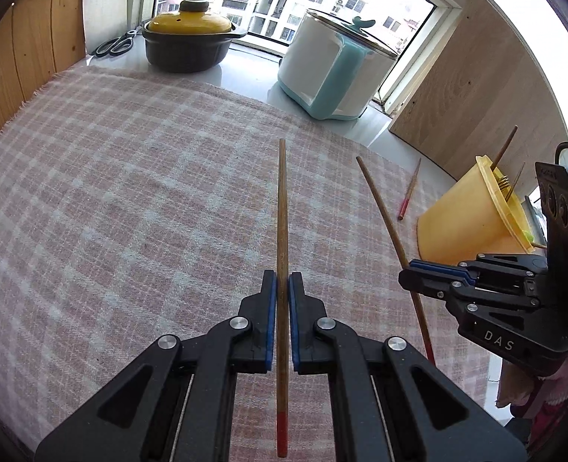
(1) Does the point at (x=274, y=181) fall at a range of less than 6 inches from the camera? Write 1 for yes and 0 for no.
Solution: 0
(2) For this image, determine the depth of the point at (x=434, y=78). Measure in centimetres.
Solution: ~29.5 centimetres
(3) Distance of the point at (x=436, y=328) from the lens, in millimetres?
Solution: ~226 millimetres
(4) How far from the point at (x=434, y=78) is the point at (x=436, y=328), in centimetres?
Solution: ~42.8 centimetres
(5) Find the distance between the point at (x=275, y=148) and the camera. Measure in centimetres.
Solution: ~26.1 centimetres
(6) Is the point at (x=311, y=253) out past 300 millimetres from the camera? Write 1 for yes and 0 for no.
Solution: 0
